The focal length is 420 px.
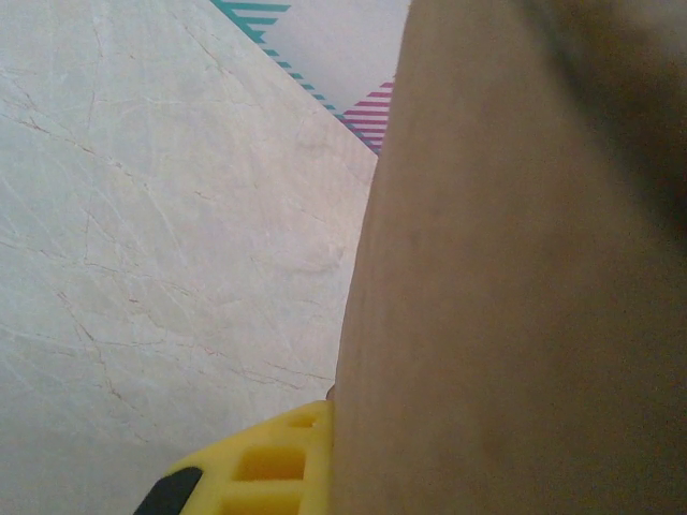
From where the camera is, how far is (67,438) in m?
0.108

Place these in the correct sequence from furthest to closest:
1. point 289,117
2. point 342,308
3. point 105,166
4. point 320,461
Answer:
point 289,117 → point 342,308 → point 105,166 → point 320,461

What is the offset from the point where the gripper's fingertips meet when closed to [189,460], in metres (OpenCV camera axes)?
(-0.024, -0.004, -0.029)

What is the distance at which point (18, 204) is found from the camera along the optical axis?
120 mm

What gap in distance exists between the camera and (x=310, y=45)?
0.295 meters

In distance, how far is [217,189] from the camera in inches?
7.33

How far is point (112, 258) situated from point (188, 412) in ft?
0.184

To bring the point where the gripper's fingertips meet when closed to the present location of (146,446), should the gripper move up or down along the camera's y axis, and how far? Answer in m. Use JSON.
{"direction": "down", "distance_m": 0.020}

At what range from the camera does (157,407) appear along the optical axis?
130 mm

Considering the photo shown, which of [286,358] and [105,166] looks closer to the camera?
[105,166]

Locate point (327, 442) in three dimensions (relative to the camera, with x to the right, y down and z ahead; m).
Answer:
(-0.002, 0.030, 0.069)

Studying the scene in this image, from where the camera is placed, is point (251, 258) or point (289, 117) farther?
point (289, 117)

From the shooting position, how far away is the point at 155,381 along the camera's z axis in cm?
13.2

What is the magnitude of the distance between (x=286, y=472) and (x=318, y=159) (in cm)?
21.8

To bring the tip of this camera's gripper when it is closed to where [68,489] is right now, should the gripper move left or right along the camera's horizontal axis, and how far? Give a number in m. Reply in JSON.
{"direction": "left", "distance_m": 0.068}

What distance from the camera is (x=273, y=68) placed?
26.5 cm

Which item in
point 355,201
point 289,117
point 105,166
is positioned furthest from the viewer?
point 355,201

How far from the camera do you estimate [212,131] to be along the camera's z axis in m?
0.198

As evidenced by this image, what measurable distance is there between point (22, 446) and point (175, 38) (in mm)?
183

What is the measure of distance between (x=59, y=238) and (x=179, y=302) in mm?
42

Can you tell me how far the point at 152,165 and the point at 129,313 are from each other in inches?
2.43

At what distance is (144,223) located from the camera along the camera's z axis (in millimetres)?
151

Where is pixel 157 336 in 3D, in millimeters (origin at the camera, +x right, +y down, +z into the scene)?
(-59, 26, 138)

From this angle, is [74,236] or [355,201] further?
[355,201]

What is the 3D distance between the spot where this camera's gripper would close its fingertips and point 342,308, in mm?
134

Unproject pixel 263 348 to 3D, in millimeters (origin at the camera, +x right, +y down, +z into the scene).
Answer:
(-30, 37, 172)

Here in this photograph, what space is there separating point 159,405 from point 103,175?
0.080 m
